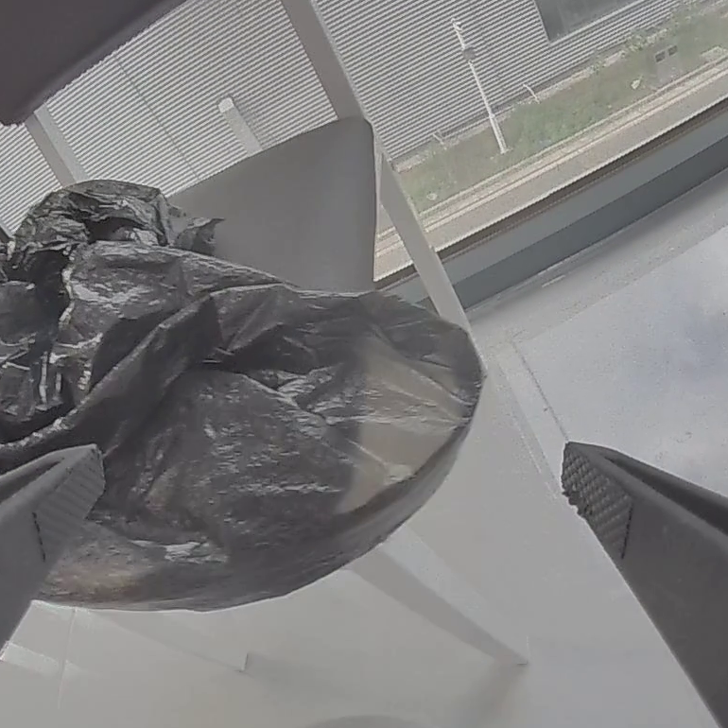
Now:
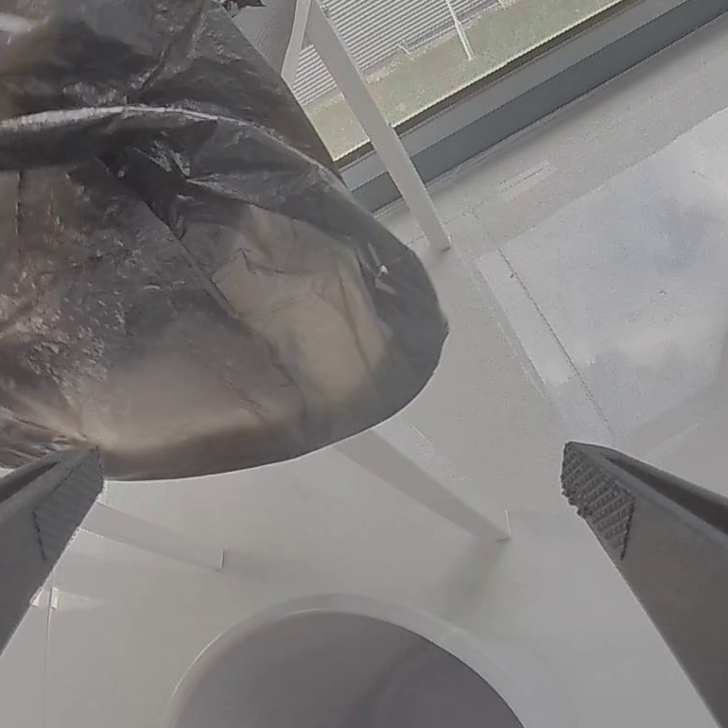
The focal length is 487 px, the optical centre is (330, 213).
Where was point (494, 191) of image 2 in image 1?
[532, 321]
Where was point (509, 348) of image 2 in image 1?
[539, 481]
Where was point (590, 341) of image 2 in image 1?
hidden
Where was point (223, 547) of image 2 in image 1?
[247, 649]
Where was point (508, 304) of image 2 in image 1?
[540, 438]
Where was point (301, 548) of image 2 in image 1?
[325, 658]
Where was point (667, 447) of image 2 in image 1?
hidden
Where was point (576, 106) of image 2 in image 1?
[613, 238]
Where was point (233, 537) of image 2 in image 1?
[257, 640]
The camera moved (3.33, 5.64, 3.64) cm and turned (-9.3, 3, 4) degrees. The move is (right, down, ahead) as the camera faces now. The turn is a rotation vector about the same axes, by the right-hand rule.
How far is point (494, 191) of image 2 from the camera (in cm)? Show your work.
In image 1: (532, 321)
Lens distortion: too large to triangulate
Depth ≈ 66.1 cm
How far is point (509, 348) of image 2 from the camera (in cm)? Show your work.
In image 1: (539, 481)
Lens distortion: too large to triangulate
Depth ≈ 49.8 cm
